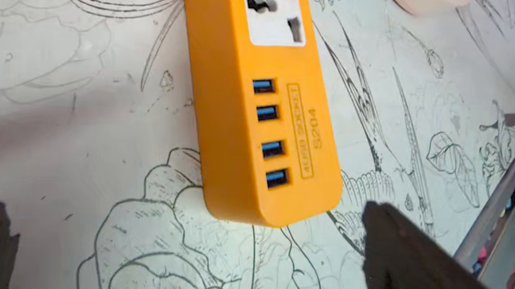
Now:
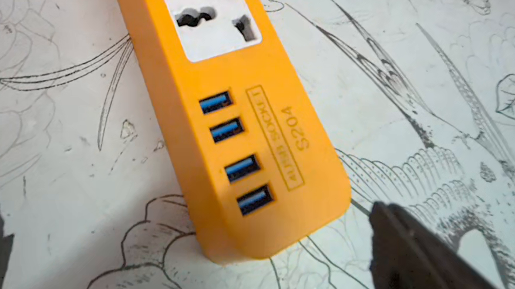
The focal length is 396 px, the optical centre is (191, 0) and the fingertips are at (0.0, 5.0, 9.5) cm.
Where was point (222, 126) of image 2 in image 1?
[264, 108]
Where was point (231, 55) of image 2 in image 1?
[282, 49]
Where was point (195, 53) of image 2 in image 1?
[256, 36]
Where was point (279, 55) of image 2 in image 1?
[316, 63]
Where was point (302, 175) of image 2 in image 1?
[313, 169]
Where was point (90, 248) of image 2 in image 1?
[119, 175]
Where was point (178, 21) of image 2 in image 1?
[247, 2]
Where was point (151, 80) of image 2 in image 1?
[199, 43]
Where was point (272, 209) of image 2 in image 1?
[288, 190]
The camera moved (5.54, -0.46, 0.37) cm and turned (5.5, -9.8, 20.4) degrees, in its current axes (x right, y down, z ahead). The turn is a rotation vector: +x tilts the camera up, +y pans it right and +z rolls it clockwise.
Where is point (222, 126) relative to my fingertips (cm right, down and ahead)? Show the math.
Match in image 1: (264, 108)
Lens distortion: small
With the camera's turn undone = (264, 108) rotated by (-5.5, 9.8, -20.4) degrees = (383, 109)
Shift in x = 383 - 222 = 161 px
Pixels from centre = 383 - 191 = 192 px
Depth = (focal length * move right - pixels from centre * move ahead) / shift = (396 * 5.54 - 192 * 0.37) / 161 = (2193.84 - 71.04) / 161 = 2122.8 / 161 = 13.2 cm
Right of the camera ~ 1.1 cm
Down from the camera ~ 4.0 cm
From the fingertips = (right, down, depth) - fingertips = (1.1, 4.0, 13.2) - (0.0, 5.0, 9.5) = (1.1, -1.0, 3.7) cm
Between the fingers? no
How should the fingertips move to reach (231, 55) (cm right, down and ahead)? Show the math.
Match in image 1: (282, 49)
Lens distortion: small
With the camera's turn undone = (282, 49) rotated by (-5.5, 9.8, -20.4) degrees = (377, 41)
Shift in x = 377 - 231 = 146 px
Pixels from centre = 377 - 191 = 186 px
Depth = (focal length * move right - pixels from centre * move ahead) / shift = (396 * 5.54 - 186 * 0.37) / 146 = (2193.84 - 68.82) / 146 = 2125.02 / 146 = 14.6 cm
Right of the camera = (x - centre x) * depth / focal length = (231 - 191) * 14.6 / 396 = 1.5 cm
Down from the camera = (y - centre y) * depth / focal length = (55 - 0) * 14.6 / 396 = 2.0 cm
From the fingertips = (right, down, depth) - fingertips = (1.5, 2.0, 14.6) - (0.0, 5.0, 9.5) = (1.5, -3.0, 5.1) cm
Between the fingers? no
